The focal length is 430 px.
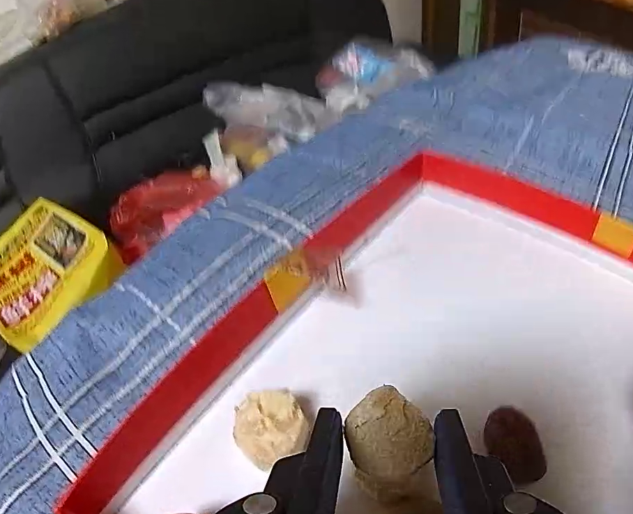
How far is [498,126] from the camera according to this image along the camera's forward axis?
12.28 inches

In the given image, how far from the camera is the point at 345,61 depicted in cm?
86.4

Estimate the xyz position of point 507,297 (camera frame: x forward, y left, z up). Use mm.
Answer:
(188, -90, -18)

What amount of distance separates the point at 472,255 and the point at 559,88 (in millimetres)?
306

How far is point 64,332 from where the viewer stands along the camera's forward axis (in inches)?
7.69

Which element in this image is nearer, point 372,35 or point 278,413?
point 278,413

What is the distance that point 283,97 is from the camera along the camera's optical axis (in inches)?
31.37

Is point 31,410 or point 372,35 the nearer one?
point 31,410

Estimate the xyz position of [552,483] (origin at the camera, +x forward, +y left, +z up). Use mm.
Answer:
(121, -83, -80)

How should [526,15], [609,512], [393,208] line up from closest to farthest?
1. [609,512]
2. [393,208]
3. [526,15]

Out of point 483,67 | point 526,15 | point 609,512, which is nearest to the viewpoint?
point 609,512

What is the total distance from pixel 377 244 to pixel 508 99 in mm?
241

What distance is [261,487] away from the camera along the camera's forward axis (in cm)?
13.7

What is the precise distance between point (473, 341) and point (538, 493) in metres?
0.071

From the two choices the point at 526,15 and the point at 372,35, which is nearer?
the point at 526,15

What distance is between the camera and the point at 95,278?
552 mm

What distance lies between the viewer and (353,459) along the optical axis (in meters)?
0.105

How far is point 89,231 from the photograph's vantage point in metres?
0.604

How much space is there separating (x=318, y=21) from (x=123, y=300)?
1055mm

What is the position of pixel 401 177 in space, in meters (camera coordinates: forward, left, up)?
(0.237, -0.047, 0.045)

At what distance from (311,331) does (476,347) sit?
0.237ft

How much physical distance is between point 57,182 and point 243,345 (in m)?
0.858

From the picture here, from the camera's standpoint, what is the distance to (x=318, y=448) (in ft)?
0.304
